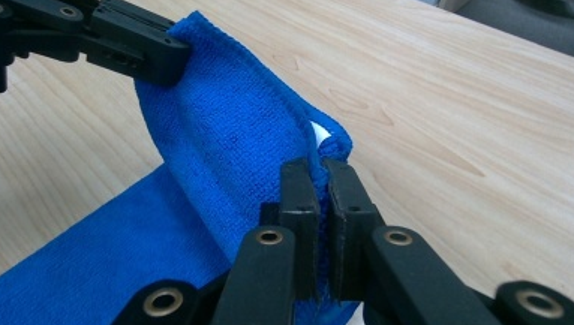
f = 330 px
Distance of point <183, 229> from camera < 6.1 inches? nope
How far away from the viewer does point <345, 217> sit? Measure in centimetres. 7 centimetres
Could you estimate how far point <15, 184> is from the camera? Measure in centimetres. 22 centimetres
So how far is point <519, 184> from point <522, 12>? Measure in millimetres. 1645 millimetres
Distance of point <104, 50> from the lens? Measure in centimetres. 13 centimetres
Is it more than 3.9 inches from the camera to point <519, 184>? yep
